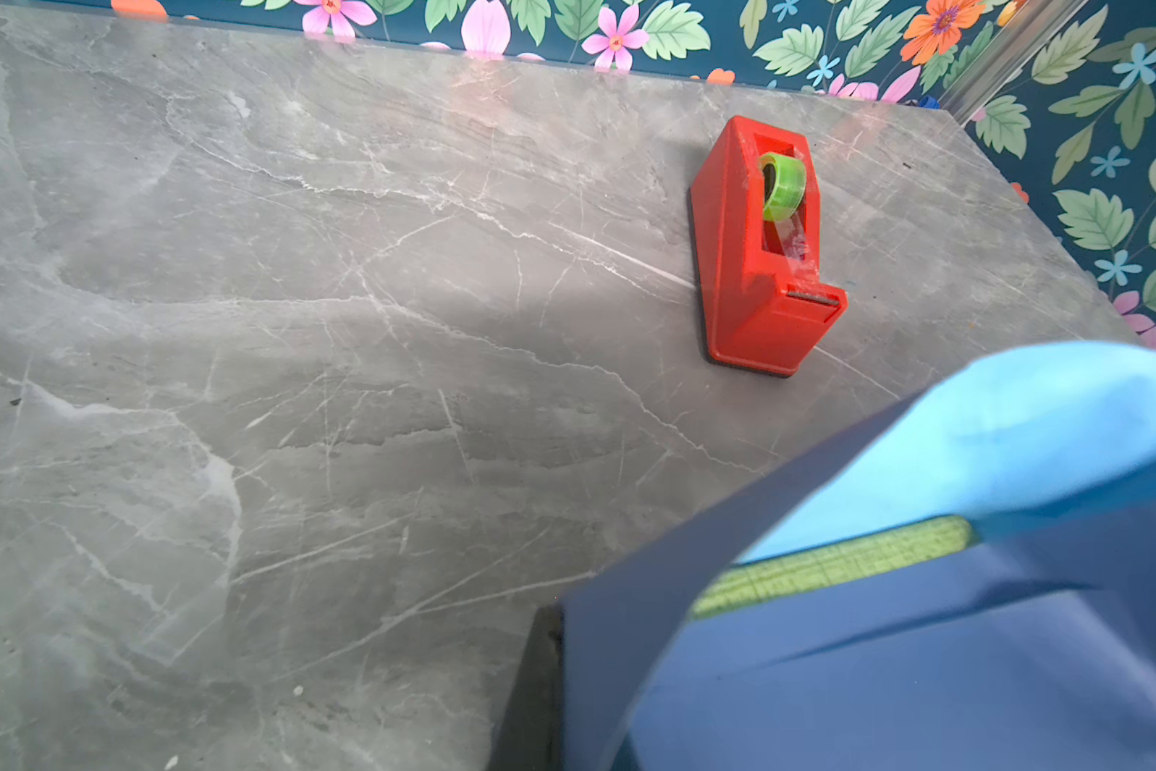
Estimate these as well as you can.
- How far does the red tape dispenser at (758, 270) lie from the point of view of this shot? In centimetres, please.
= 28.7
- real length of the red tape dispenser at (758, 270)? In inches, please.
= 6.4
